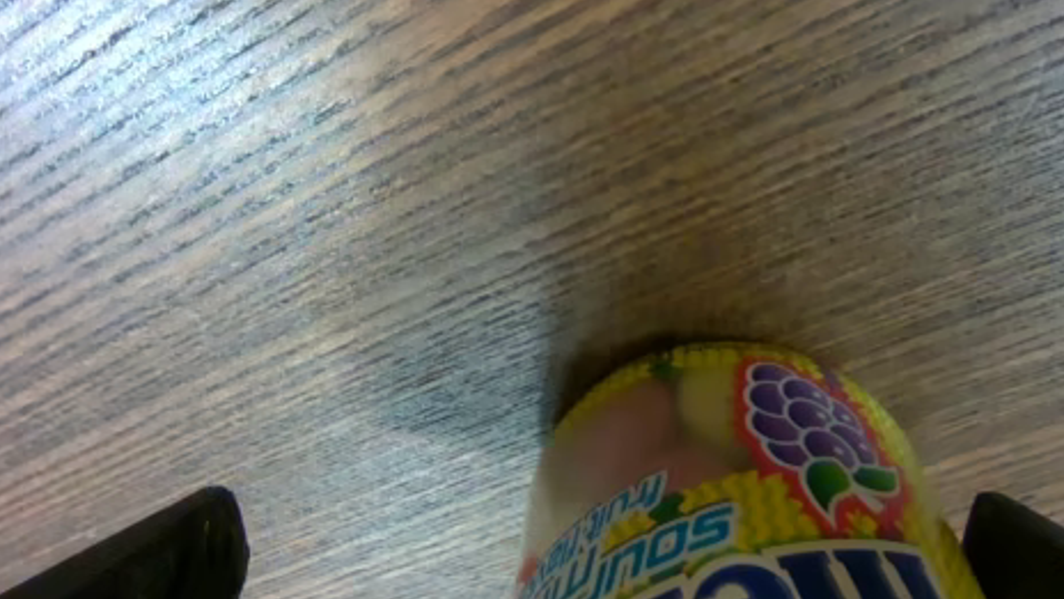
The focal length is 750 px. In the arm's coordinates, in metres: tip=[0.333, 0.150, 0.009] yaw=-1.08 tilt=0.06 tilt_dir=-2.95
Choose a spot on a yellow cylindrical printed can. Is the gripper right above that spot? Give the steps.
Yellow cylindrical printed can: pixel (739, 542)
Going straight down, the gripper lands at: (605, 411)
Gap right in the image ≈ 0.014 m
Gap up in the image ≈ 0.014 m (measured in the arm's xy plane; from this camera angle, the point appears below the landing spot)
Image right, in the arm's axes = (cos(yaw), sin(yaw)) = (cos(-1.08), sin(-1.08)) = (0.471, -0.882)
Image up, in the arm's axes = (-sin(yaw), cos(yaw)) = (0.882, 0.471)
Move = gap right · image right + gap up · image up = 0.014 · (0.471, -0.882) + 0.014 · (0.882, 0.471) = (0.019, -0.006) m
New position = tip + move = (0.333, 0.150) + (0.019, -0.006) = (0.352, 0.144) m
Length of the move = √(0.019² + (-0.006)²) = 0.01992 m
Lined up (within 0.02 m)? 0.01992 < 0.02, so yes
